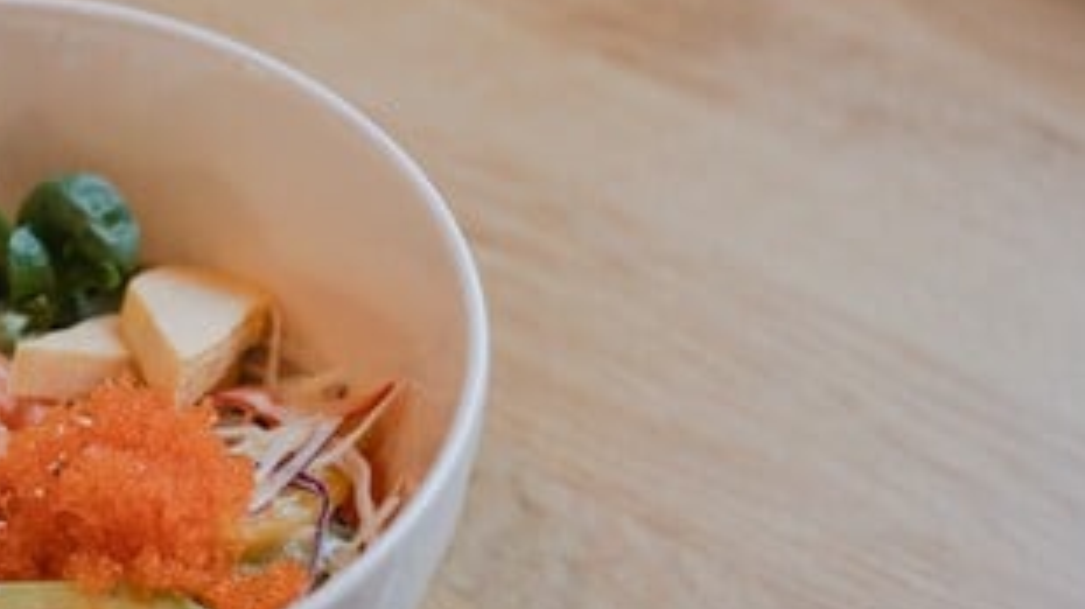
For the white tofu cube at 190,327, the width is 0.025 meters.
